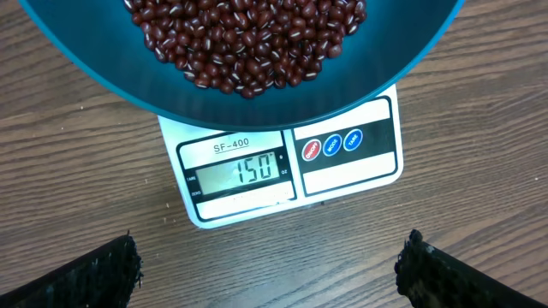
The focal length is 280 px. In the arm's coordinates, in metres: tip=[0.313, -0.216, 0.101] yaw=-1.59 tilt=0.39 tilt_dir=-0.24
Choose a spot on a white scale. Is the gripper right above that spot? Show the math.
White scale: pixel (252, 174)
Spot straight below the gripper: (261, 193)
Gap right in the image ≈ -0.006 m
Gap up in the image ≈ 0.014 m
Image right, in the arm's axes = (cos(yaw), sin(yaw)) = (cos(-1.59), sin(-1.59)) = (-0.019, -1.000)
Image up, in the arm's axes = (-sin(yaw), cos(yaw)) = (1.000, -0.019)
Move = gap right × image right + gap up × image up = -0.006 × (-0.019, -1.000) + 0.014 × (1.000, -0.019) = (0.014, 0.006) m
Target = tip + move = (0.313, -0.216) + (0.014, 0.006) = (0.327, -0.210) m
Length of the move = √(0.014² + 0.006²) = 0.015 m
Lined up (within 0.02 m)? 0.015 < 0.02, so yes
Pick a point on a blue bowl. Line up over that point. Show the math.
Blue bowl: pixel (88, 26)
Spot straight below the gripper: (261, 193)
Gap right in the image ≈ -0.072 m
Gap up in the image ≈ 0.083 m
Image right, in the arm's axes = (cos(yaw), sin(yaw)) = (cos(-1.59), sin(-1.59)) = (-0.019, -1.000)
Image up, in the arm's axes = (-sin(yaw), cos(yaw)) = (1.000, -0.019)
Move = gap right × image right + gap up × image up = -0.072 × (-0.019, -1.000) + 0.083 × (1.000, -0.019) = (0.084, 0.070) m
Target = tip + move = (0.313, -0.216) + (0.084, 0.070) = (0.397, -0.146) m
Length of the move = √(0.084² + 0.070²) = 0.109 m
Lined up already (within 0.02 m)? 0.109 ≥ 0.02, so no
